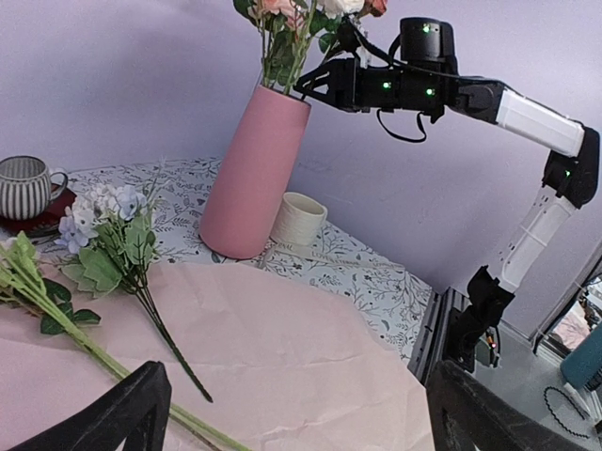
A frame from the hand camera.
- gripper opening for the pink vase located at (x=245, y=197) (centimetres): 10.6
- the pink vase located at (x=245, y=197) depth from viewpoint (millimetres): 472
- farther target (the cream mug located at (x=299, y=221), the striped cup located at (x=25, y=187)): cream mug
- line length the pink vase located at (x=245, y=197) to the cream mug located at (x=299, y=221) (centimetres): 15.3
